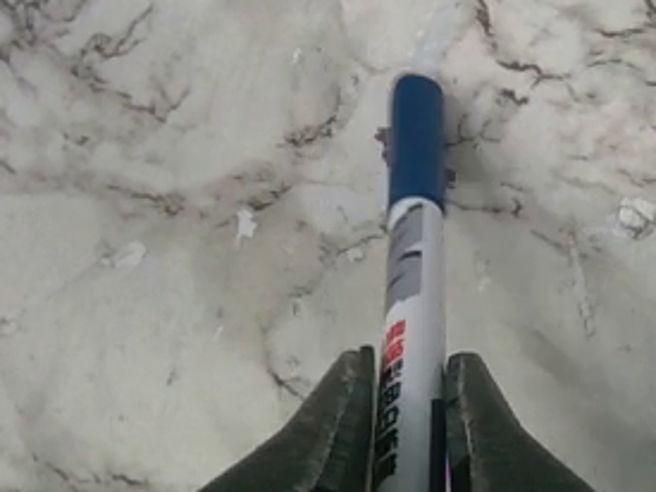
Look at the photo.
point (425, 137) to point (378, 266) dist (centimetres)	3.8
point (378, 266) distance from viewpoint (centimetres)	21.1
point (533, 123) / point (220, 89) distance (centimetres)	9.3
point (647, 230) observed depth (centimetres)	17.3
